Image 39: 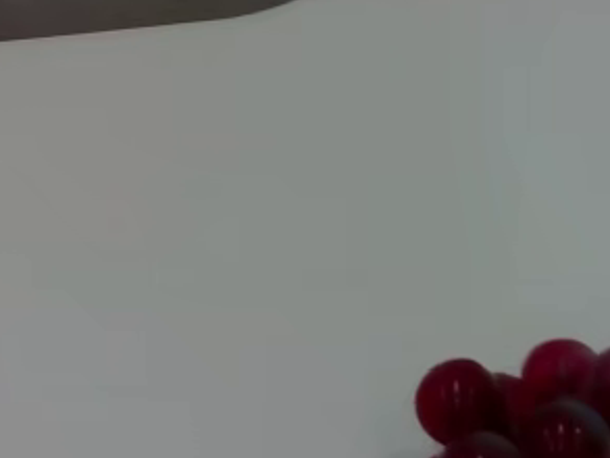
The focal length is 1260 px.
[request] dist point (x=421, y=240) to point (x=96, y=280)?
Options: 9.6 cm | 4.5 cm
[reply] 9.6 cm
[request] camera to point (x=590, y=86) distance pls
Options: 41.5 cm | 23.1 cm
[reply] 41.5 cm
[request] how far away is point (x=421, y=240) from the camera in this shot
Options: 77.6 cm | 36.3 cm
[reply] 36.3 cm
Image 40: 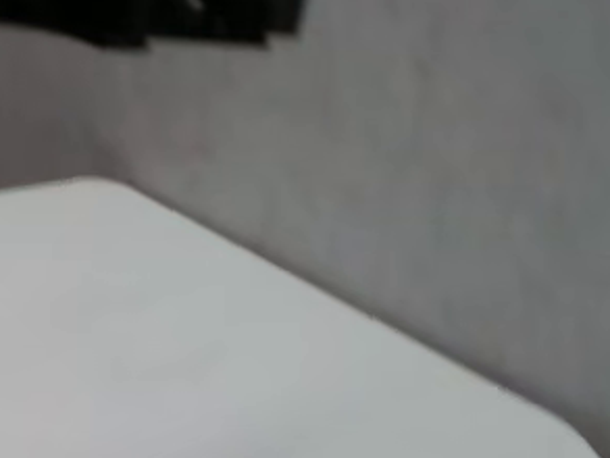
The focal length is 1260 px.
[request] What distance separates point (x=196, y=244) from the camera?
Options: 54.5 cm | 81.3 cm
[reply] 81.3 cm
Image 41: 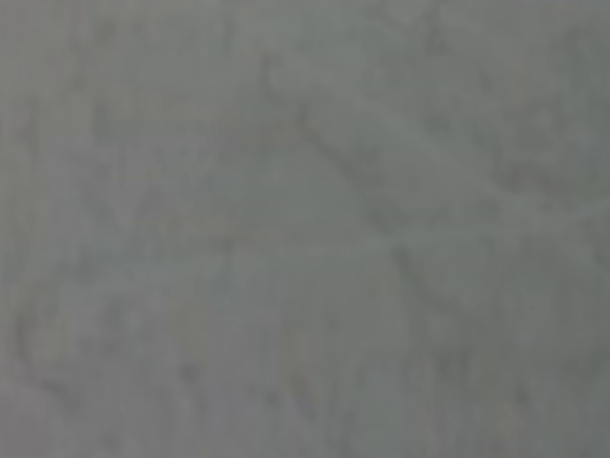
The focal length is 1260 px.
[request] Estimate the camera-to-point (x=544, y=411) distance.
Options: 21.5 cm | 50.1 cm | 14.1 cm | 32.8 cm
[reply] 50.1 cm
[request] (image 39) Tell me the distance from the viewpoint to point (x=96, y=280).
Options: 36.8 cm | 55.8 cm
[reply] 36.8 cm
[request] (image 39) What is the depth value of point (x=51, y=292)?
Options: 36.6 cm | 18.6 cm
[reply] 36.6 cm
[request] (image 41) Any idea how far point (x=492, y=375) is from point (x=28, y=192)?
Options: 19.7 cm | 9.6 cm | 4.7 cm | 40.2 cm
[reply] 19.7 cm
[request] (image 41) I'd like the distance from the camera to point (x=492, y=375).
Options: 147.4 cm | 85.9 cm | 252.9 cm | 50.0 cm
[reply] 50.0 cm
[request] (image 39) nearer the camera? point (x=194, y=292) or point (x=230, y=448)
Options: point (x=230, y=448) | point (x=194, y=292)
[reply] point (x=230, y=448)
